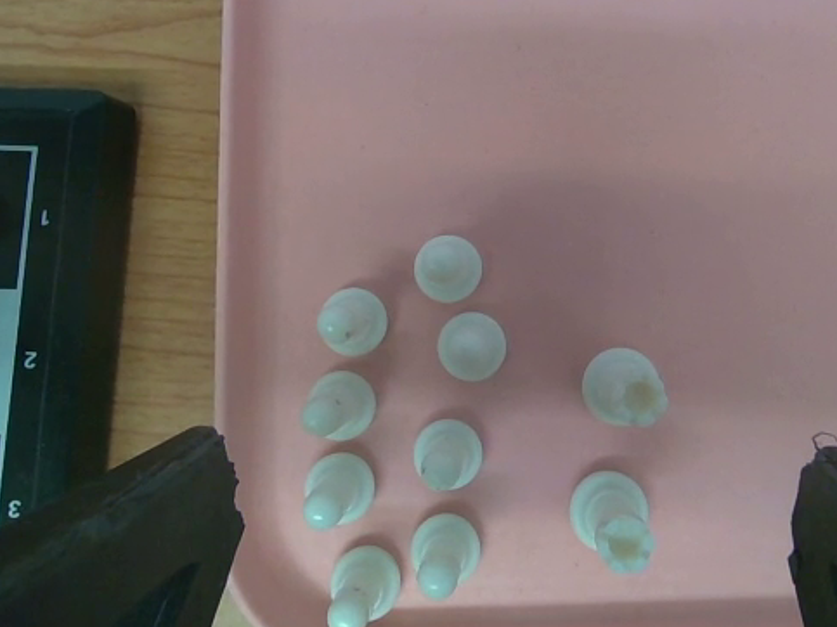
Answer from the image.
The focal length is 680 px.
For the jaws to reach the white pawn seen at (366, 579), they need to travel three centimetres left, six centimetres down and three centimetres forward.
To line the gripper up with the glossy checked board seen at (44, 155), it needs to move eleven centimetres left.
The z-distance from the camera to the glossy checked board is fifteen centimetres.
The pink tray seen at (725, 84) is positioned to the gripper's right.
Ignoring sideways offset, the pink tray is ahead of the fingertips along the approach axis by ten centimetres.
